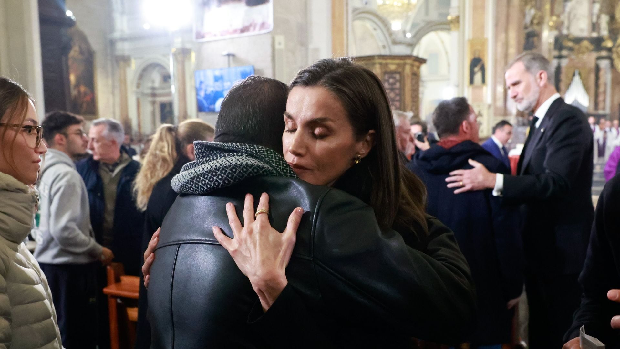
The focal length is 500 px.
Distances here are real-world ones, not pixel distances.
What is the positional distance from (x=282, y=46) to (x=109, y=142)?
7224 millimetres

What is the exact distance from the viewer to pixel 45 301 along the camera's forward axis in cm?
167

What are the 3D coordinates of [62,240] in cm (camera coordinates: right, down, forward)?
(-167, 45, 341)

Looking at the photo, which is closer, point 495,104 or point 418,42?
point 495,104

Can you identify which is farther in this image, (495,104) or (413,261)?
(495,104)

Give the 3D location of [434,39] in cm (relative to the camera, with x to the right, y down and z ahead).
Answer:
(703, -762, 2858)

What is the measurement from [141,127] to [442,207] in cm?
2034

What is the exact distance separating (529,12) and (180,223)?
19.5 meters

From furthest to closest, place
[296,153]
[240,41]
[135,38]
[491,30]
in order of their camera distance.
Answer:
[135,38], [491,30], [240,41], [296,153]

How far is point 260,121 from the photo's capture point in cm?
131

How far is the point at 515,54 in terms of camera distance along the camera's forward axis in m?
17.2

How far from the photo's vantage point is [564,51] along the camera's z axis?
19.5 m

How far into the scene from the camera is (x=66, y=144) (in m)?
3.90

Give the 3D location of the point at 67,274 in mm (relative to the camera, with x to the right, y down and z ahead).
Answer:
(-1682, 695, 3508)

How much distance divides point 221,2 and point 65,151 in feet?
25.7

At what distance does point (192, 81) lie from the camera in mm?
18531

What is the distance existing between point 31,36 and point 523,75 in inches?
277

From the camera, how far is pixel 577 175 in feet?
10.3

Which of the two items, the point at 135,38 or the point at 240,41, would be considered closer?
the point at 240,41

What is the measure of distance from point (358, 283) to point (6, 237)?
122 centimetres

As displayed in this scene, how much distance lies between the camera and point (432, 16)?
25.5 m

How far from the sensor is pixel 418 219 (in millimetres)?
1334

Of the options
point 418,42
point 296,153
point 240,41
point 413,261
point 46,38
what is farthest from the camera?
point 418,42
